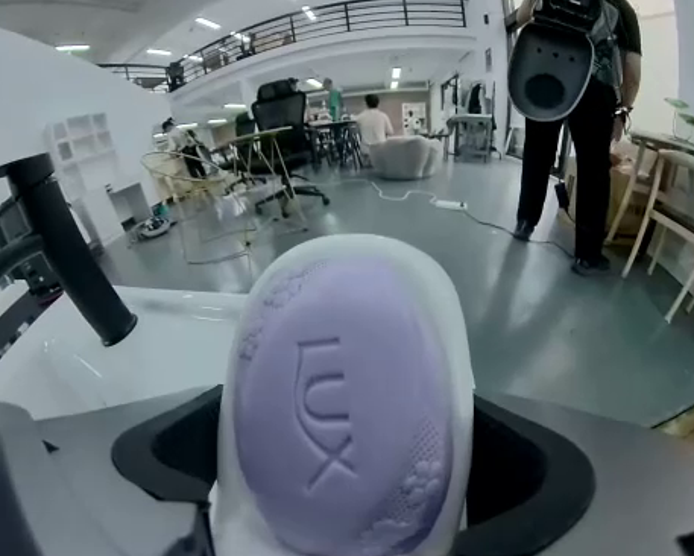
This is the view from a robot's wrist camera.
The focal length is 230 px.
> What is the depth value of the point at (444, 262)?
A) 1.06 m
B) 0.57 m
A
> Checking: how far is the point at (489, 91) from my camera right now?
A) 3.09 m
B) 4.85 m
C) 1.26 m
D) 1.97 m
A
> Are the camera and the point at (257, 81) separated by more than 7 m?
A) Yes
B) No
B
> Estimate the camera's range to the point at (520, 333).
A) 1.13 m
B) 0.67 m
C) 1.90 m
B
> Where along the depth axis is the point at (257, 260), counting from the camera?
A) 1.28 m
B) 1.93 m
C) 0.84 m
A
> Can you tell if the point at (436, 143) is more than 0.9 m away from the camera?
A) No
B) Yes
B
